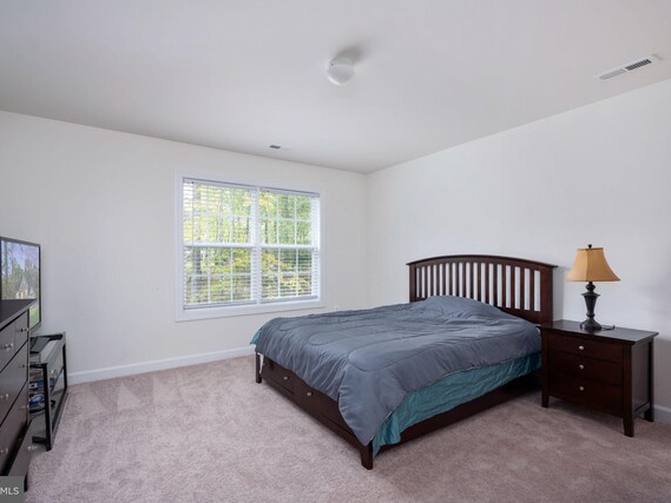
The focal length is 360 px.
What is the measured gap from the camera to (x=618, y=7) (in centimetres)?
194

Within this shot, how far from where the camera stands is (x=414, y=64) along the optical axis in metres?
2.44

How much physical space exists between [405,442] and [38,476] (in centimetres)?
214

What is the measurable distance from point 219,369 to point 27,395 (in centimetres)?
210

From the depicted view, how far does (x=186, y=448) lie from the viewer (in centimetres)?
228

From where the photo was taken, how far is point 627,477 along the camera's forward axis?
6.78 feet

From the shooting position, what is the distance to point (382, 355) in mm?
2295

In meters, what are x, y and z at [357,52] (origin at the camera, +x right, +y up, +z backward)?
(0.14, 1.25, -2.28)

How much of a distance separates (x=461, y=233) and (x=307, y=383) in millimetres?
2595

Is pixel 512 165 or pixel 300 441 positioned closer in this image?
pixel 300 441

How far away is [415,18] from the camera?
77.7 inches

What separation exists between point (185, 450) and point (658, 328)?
348 cm

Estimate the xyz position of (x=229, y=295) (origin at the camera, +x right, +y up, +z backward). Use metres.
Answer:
(-1.30, -0.53, -4.36)

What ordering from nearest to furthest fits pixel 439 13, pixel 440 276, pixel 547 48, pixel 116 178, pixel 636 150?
pixel 439 13 → pixel 547 48 → pixel 636 150 → pixel 116 178 → pixel 440 276

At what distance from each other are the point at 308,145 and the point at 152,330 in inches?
104

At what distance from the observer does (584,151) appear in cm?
323

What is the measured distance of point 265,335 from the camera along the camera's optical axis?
10.6ft

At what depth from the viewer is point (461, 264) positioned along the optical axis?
417 centimetres

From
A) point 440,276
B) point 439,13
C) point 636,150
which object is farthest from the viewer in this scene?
point 440,276

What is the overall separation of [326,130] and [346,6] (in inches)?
70.7

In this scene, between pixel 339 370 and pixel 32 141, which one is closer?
pixel 339 370

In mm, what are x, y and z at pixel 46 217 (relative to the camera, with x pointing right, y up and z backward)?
(-2673, 316, -3230)
